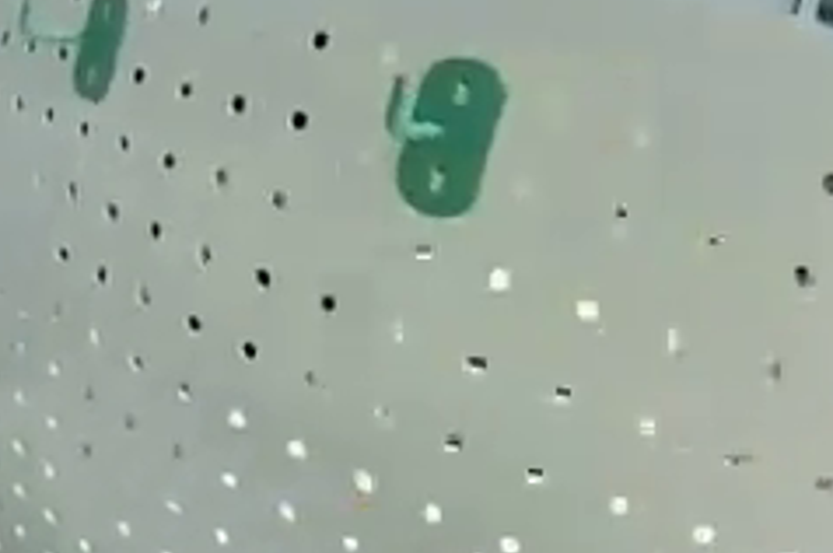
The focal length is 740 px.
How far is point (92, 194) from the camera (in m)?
0.25
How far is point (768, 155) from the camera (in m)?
0.18
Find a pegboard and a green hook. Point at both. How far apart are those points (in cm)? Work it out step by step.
Pegboard: pixel (768, 393), depth ≈ 18.6 cm
Green hook: pixel (449, 134), depth ≈ 20.5 cm
Offset across the image ≈ 11.0 cm
Depth offset = 20.5 - 18.6 = 1.9 cm
Total distance = √(offset across the image² + depth offset²) = √(11.0² + 1.9²) = 11.2 cm
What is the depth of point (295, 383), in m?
0.23
